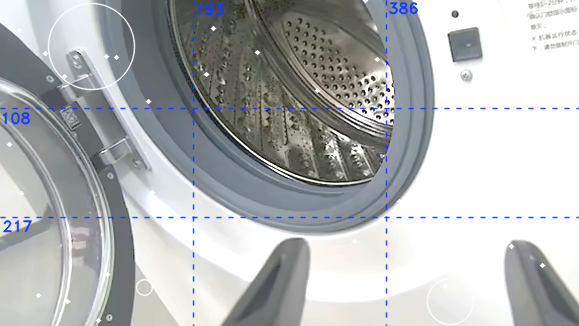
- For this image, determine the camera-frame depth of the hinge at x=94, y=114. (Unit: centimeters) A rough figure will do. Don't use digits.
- fifty-nine centimetres
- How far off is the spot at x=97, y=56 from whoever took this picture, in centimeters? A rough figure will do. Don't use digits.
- fifty-six centimetres
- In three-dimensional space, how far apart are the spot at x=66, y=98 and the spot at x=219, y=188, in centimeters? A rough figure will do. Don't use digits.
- seventeen centimetres
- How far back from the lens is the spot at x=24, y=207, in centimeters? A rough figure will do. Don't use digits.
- fifty-four centimetres
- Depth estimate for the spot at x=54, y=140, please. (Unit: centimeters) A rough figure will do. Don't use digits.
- fifty-six centimetres
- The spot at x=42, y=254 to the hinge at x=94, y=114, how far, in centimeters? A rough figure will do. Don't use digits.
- sixteen centimetres
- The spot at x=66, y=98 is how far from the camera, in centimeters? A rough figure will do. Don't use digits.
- fifty-seven centimetres
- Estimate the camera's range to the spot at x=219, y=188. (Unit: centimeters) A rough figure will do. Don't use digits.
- fifty-eight centimetres
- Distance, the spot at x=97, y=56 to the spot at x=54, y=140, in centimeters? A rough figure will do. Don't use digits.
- ten centimetres
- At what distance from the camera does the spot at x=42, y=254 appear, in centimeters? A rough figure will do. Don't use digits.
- fifty-four centimetres
